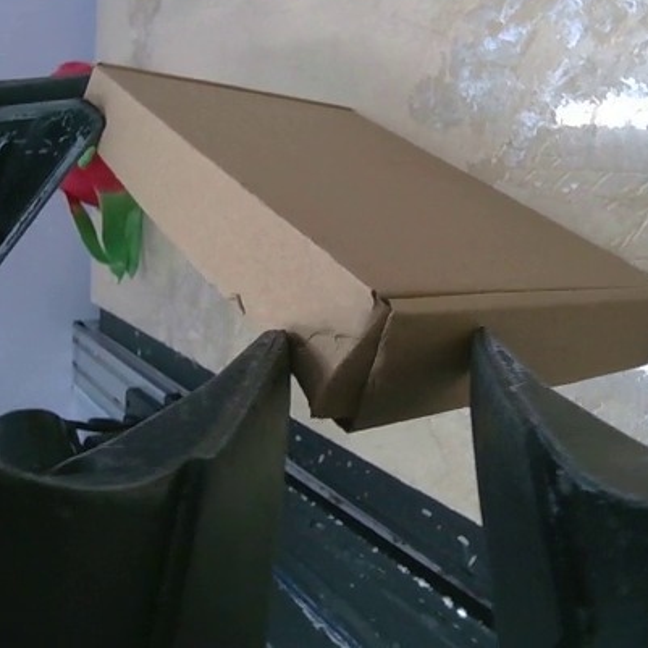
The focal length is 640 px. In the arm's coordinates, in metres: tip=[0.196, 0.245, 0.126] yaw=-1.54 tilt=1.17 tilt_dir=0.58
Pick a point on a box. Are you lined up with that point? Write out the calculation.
Box: pixel (348, 239)
Going straight down, the gripper lands at: (381, 346)
Offset right in the picture ≈ -0.007 m
Offset up in the picture ≈ 0.025 m
Picture right, in the arm's axes = (cos(yaw), sin(yaw)) = (cos(-1.54), sin(-1.54)) = (0.031, -1.000)
Picture up, in the arm's axes = (-sin(yaw), cos(yaw)) = (1.000, 0.031)
Move = offset right × picture right + offset up × picture up = -0.007 × (0.031, -1.000) + 0.025 × (1.000, 0.031) = (0.025, 0.008) m
Goal = tip + move = (0.196, 0.245) + (0.025, 0.008) = (0.221, 0.253) m
Length of the move = √(0.025² + 0.008²) = 0.026 m
Lined up (within 0.02 m)? 0.026 ≥ 0.02, so no
